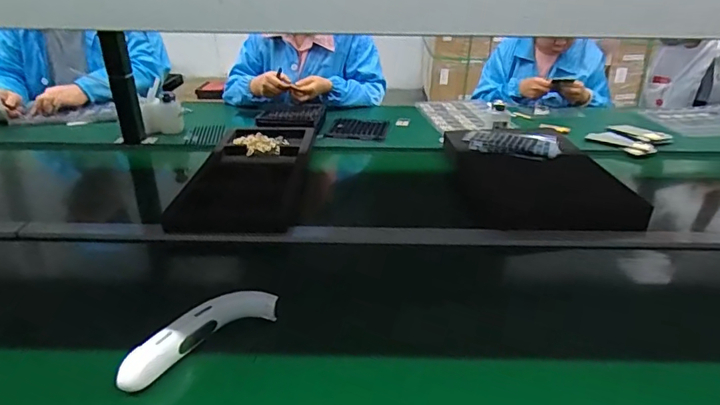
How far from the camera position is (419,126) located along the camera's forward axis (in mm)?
1407

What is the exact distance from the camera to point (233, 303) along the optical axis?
642 mm

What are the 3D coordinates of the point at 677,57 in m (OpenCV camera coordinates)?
(1.154, -0.528, 1.753)

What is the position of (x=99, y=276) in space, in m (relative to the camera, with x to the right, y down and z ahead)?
(-0.738, 0.209, 1.414)

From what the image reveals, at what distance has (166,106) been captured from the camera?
1.303m

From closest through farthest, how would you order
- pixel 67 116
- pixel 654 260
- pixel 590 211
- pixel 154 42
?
pixel 590 211 < pixel 67 116 < pixel 154 42 < pixel 654 260

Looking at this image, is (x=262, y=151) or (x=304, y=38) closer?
(x=262, y=151)

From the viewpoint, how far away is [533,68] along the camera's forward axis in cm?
174.2

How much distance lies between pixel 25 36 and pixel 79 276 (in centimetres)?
79.0

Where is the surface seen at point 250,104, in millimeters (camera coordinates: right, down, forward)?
(-349, -311, 1570)

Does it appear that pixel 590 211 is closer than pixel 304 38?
Yes

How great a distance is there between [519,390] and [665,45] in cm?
176.9

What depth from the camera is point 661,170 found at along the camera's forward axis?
1826 millimetres

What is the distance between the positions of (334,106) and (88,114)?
73.1cm

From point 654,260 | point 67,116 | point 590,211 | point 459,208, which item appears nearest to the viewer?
point 590,211

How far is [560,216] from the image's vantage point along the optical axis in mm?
1165

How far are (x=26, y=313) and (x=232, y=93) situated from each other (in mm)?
852

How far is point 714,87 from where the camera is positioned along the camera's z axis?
5.506 feet

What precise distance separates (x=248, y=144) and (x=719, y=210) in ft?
5.977

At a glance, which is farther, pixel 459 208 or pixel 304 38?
pixel 304 38

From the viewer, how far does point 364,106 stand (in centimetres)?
159.2

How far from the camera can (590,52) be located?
5.657 ft

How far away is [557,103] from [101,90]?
1.501m
